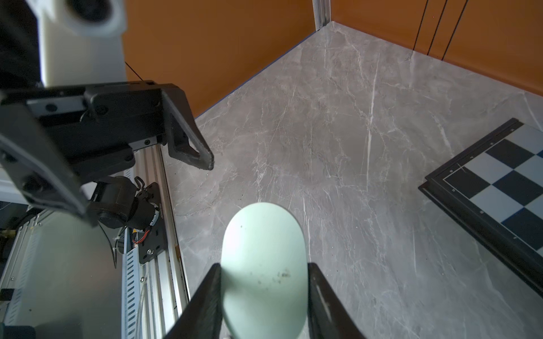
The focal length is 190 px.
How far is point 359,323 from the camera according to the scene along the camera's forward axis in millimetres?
264

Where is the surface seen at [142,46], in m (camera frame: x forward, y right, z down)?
(0.516, -0.331, -0.297)

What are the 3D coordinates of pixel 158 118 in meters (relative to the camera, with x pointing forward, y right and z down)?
(0.189, -0.106, -0.042)

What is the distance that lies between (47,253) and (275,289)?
2.746ft

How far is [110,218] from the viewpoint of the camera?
374mm

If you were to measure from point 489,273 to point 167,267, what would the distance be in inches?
20.93

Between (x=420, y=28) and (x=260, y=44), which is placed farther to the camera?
(x=260, y=44)

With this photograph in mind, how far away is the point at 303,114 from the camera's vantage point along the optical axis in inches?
19.19

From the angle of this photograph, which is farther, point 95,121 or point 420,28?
point 420,28

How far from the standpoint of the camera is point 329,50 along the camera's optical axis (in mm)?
579

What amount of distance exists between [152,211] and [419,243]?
536 mm

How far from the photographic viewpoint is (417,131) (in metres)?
0.366

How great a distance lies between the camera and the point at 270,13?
60.8 cm

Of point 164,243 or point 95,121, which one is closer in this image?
point 95,121

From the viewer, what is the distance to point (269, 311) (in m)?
0.078

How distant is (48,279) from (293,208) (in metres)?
0.685

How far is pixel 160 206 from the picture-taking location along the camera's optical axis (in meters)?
0.496

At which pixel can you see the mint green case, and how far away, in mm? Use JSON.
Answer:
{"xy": [264, 264], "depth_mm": 83}
